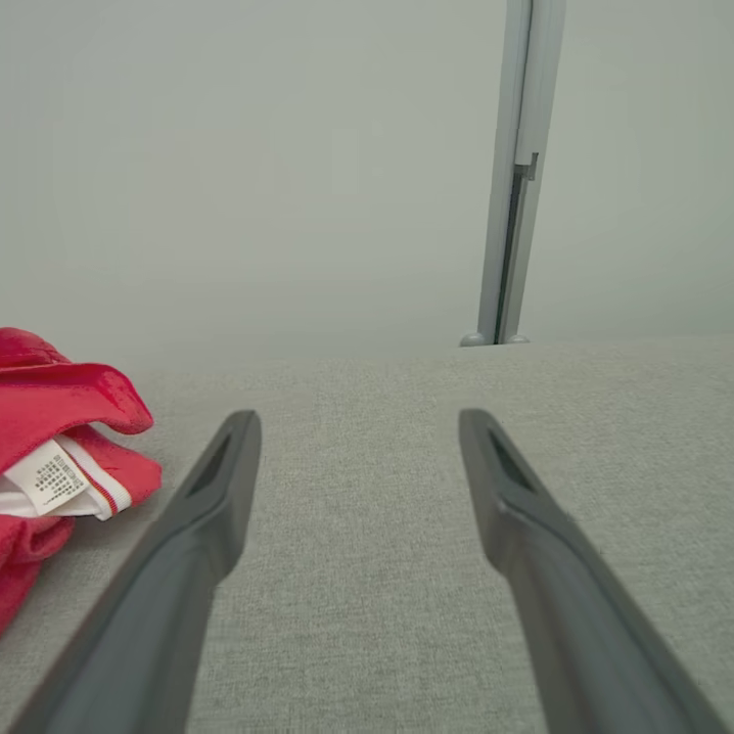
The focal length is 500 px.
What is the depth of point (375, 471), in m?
0.298
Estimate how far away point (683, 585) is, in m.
0.222
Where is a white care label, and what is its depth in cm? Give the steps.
Location: (46, 474)
Edges: (28, 454), (64, 503)
Apparent size = √((64 − 28)² + (503 − 454)²) = 61 px
Physical size ≈ 2.9 cm
Distance from the camera = focal length × physical size ÷ apparent size = 500 × 2.9 ÷ 61 = 23.8 cm
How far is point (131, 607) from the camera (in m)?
0.064
